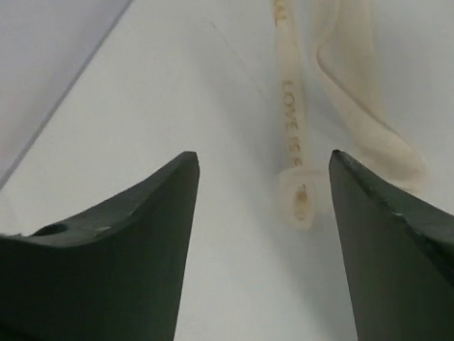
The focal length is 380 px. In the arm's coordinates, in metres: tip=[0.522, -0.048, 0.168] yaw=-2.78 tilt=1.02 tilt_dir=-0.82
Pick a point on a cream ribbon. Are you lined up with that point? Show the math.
Cream ribbon: pixel (344, 56)
Going straight down, the gripper lands at: (370, 141)
Gap right in the image ~ -0.019 m
Gap up in the image ~ 0.063 m
Image right, in the arm's axes = (cos(yaw), sin(yaw)) = (cos(-2.78), sin(-2.78)) = (-0.935, -0.354)
Image up, in the arm's axes = (-sin(yaw), cos(yaw)) = (0.354, -0.935)
Move = gap right * image right + gap up * image up = -0.019 * (-0.935, -0.354) + 0.063 * (0.354, -0.935) = (0.040, -0.052) m
New position = tip + move = (0.522, -0.048) + (0.040, -0.052) = (0.562, -0.100) m
Length of the move = sqrt(0.040**2 + (-0.052)**2) = 0.066 m
Lined up (within 0.02 m)? 0.066 >= 0.02, so no
